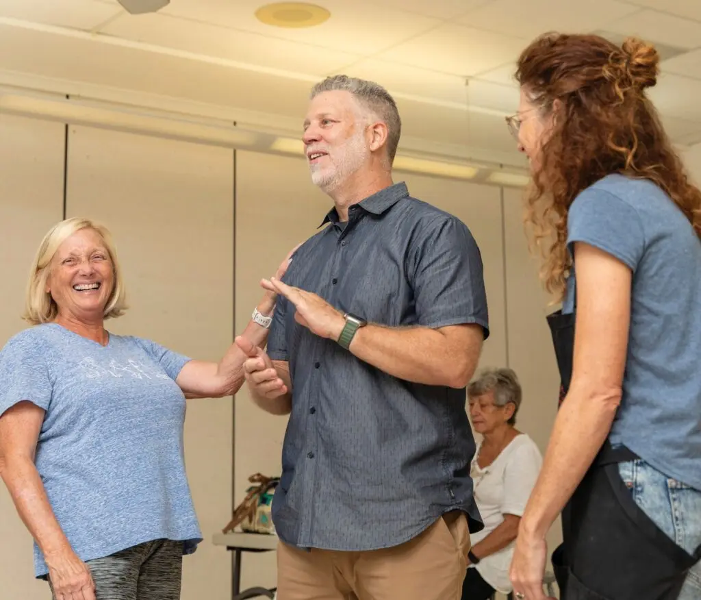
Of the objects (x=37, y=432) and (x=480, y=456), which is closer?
(x=37, y=432)

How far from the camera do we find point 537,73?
1.78 meters

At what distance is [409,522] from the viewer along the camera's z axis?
212cm

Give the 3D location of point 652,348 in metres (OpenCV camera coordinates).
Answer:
(0.48, 0.08, 1.64)

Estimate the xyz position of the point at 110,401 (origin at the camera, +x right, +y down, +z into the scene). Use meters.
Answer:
(-0.59, 0.25, 2.53)

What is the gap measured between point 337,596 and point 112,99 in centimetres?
477

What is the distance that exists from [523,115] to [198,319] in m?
5.24

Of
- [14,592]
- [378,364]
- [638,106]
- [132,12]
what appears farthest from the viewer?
[14,592]

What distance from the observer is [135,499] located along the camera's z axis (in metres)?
2.49

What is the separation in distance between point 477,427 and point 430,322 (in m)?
2.98

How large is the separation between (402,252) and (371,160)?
345 mm

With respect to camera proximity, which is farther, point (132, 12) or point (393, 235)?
point (132, 12)

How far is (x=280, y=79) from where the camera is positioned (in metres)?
6.14

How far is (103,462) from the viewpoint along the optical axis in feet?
8.18

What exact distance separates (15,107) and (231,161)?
73.3 inches

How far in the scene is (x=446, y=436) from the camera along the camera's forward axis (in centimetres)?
221

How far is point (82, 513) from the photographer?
246 cm

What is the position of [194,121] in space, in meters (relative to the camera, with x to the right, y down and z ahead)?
(-0.92, -1.05, 6.03)

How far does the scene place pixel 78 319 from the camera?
2.76m

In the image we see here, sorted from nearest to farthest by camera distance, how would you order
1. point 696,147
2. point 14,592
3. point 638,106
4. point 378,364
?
point 638,106, point 378,364, point 14,592, point 696,147

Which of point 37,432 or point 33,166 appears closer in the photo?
point 37,432

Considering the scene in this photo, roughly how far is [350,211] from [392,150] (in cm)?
26

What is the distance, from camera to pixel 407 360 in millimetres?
2102
